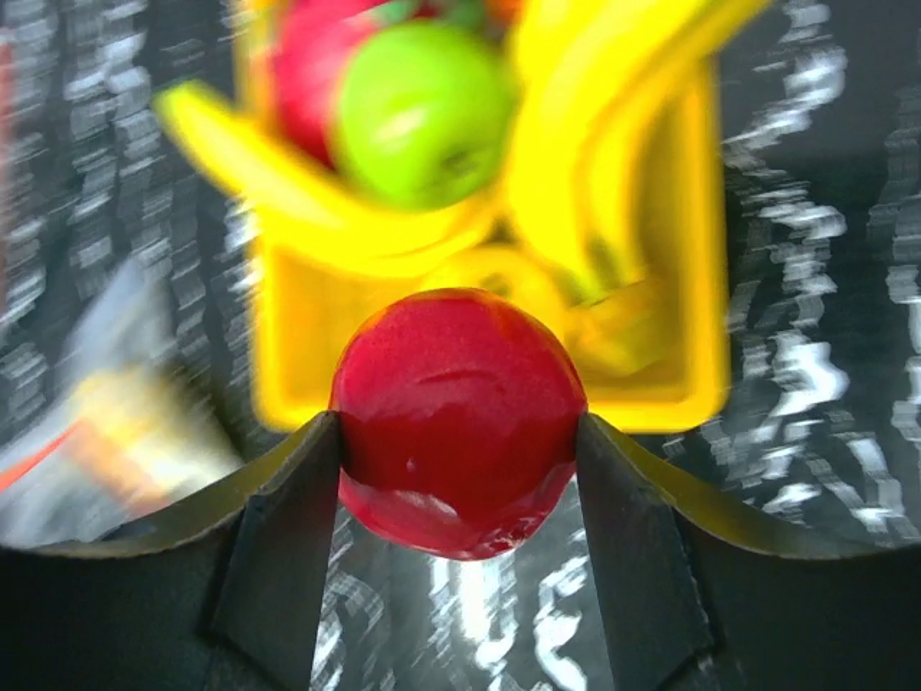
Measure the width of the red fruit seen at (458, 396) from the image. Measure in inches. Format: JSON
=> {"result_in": 2.4}
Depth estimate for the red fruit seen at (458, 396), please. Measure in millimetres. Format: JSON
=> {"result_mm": 131}
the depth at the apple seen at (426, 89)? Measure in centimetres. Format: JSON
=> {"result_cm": 22.5}
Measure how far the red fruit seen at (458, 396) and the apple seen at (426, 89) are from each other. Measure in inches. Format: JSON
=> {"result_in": 5.9}
